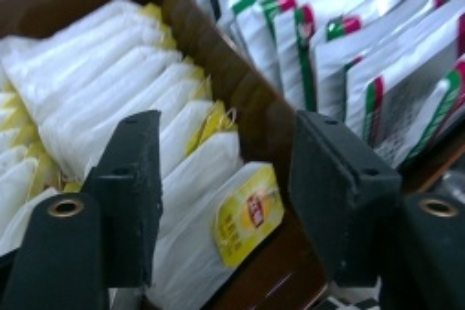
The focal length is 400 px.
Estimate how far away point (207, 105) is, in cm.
14.4
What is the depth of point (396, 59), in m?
0.131
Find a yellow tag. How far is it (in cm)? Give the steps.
Location: (249, 217)
Edges: (218, 247), (278, 187)
Size in pixels = √((278 − 218)² + (247 − 187)²) = 85 px
Physical size ≈ 3.1 cm
Distance from the camera = focal length × physical size ÷ size in pixels = 400 × 3.1 ÷ 85 = 14.6 cm
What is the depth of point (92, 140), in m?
0.124
